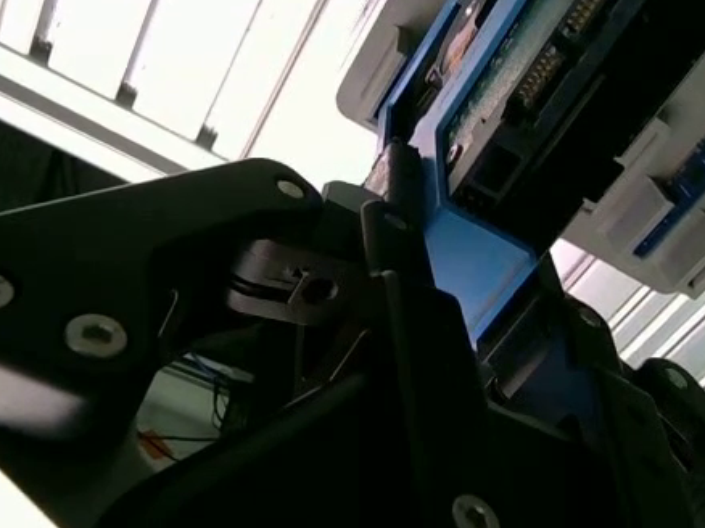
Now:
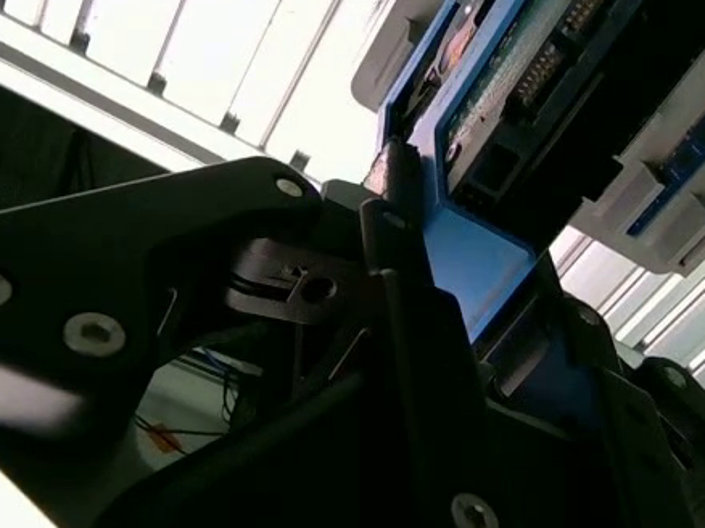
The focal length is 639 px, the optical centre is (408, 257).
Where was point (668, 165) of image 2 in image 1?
[677, 180]
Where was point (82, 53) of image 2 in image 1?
[44, 64]
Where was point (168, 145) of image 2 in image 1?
[139, 161]
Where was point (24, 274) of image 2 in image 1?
on the gripper
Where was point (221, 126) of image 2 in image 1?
[197, 140]
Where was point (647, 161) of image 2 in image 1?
[654, 176]
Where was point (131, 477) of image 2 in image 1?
on the gripper
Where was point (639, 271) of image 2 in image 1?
[646, 289]
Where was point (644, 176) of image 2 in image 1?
[651, 192]
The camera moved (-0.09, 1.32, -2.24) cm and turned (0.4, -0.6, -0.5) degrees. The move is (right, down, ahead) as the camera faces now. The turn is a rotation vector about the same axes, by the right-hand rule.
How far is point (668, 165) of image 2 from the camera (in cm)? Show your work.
Match in image 1: (677, 180)
Lens distortion: small
Without the rotation = (677, 180) rotated by (-0.4, 0.6, 0.5) degrees = (685, 187)
Parallax in y = 187 - 165 = 22 px
Pixels from centre = 187 - 257 = -70 px
Depth = (focal length * move down - pixels from centre * move ahead) / parallax = (639 * 1.32 - (-70) * (-2.24)) / 22 = (843.48 - 156.8) / 22 = 686.68 / 22 = 31.2 cm
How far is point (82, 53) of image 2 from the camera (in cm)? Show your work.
Match in image 1: (44, 64)
Lens distortion: small
Without the rotation = (44, 64) rotated by (-0.4, 0.6, 0.5) degrees = (55, 67)
Parallax in x = 55 - 82 = -27 px
Pixels from centre = 55 - 408 = -353 px
Depth = (focal length * move right - pixels from centre * move ahead) / parallax = (639 * (-0.09) - (-353) * (-2.24)) / (-27) = (-57.51 - 790.72) / (-27) = -848.23 / (-27) = 31.4 cm
